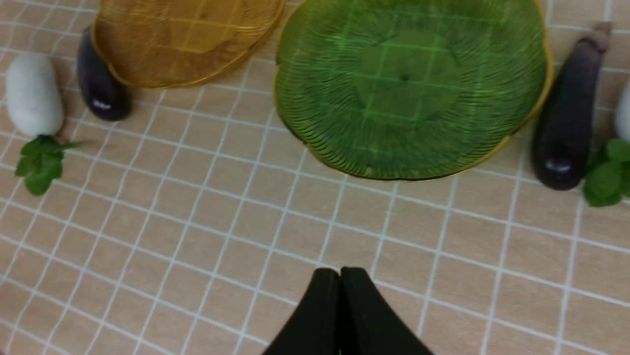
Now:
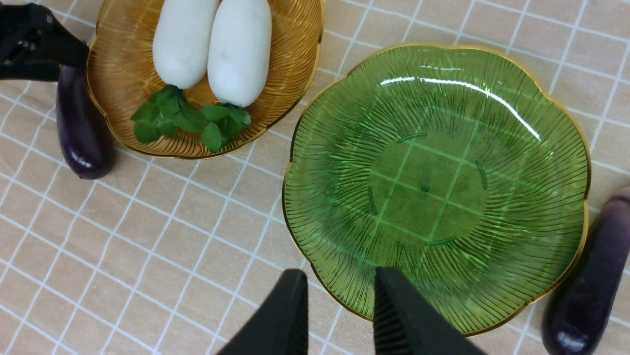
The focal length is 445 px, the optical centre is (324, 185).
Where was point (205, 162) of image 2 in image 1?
[205, 95]
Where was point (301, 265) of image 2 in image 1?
[301, 161]
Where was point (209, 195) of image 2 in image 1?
[211, 122]
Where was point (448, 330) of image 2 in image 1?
on the gripper
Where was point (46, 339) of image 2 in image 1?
[69, 273]
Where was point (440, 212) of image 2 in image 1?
[421, 94]
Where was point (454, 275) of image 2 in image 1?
[441, 142]
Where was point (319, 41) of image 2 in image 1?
out of view
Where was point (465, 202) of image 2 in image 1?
[442, 81]
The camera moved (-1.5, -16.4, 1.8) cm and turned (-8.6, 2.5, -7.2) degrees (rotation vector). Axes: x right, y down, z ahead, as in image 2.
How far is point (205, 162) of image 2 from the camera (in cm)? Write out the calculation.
Same point in image 1: (205, 95)
Lens distortion: small
With the camera's turn undone = (205, 95) rotated by (8.6, -2.5, 7.2) degrees = (195, 5)
Shift in y = 5 - 162 = -157 px
Pixels from centre = 5 - 185 = -180 px
Depth = (focal length · move down - pixels from centre · move ahead) / shift = (445 · (-16.4) - (-180) · 1.8) / (-157) = (-7298 - (-324)) / (-157) = -6974 / (-157) = 44.4 cm
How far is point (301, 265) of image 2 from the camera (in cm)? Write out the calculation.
Same point in image 1: (301, 161)
Lens distortion: small
With the camera's turn undone = (301, 161) rotated by (8.6, -2.5, 7.2) degrees = (288, 89)
Shift in y = 89 - 265 = -176 px
Pixels from centre = 89 - 185 = -96 px
Depth = (focal length · move down - pixels from centre · move ahead) / shift = (445 · (-16.4) - (-96) · 1.8) / (-176) = (-7298 - (-172.8)) / (-176) = -7125.2 / (-176) = 40.5 cm
